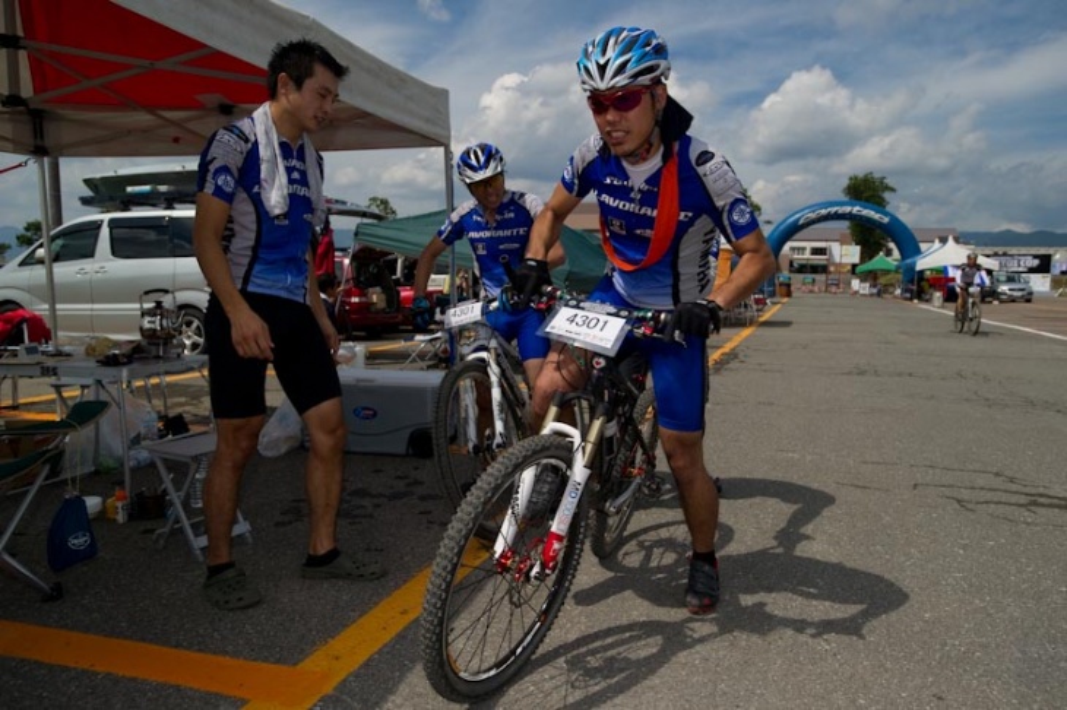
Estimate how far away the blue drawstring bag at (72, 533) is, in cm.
313.1
